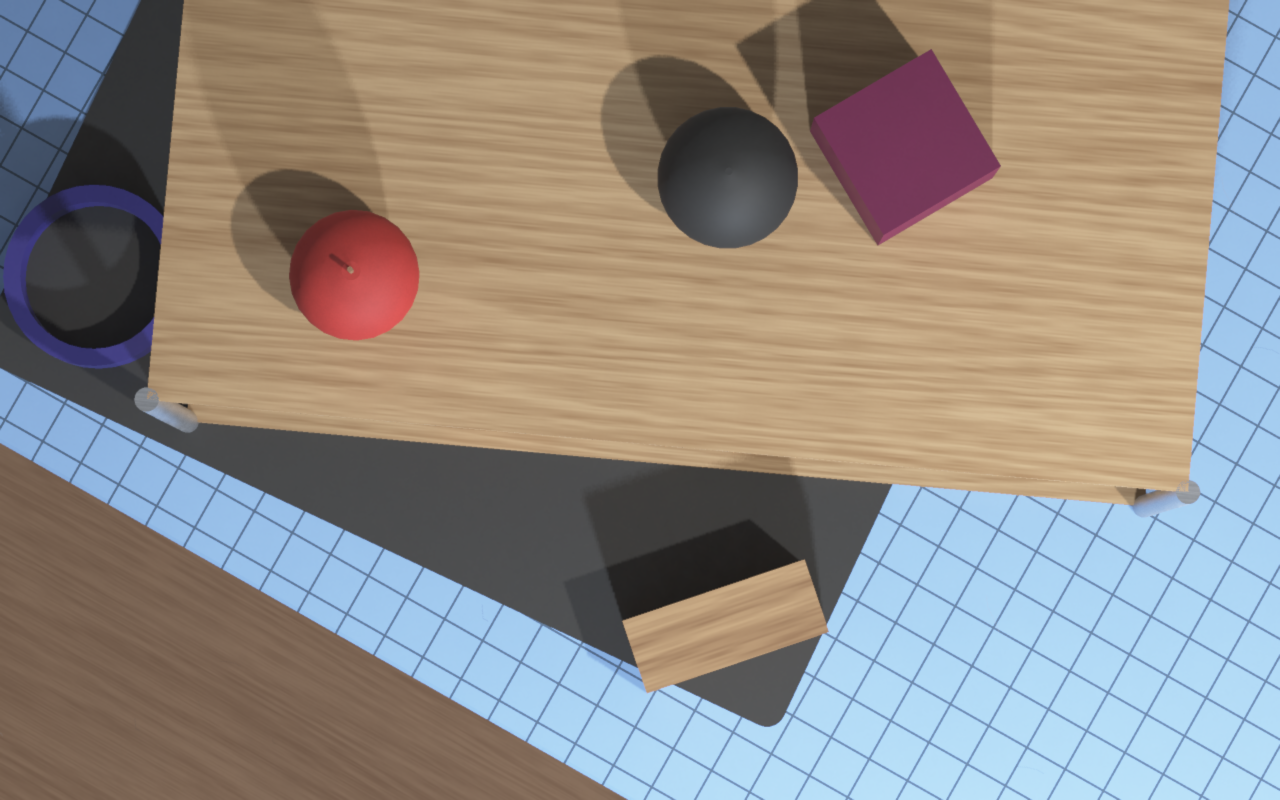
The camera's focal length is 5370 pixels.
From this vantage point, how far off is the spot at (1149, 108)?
Depth: 8.4 ft.
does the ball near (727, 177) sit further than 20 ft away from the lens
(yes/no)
No.
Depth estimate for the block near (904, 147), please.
Looks like 8.2 ft.
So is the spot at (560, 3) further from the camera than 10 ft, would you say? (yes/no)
No.
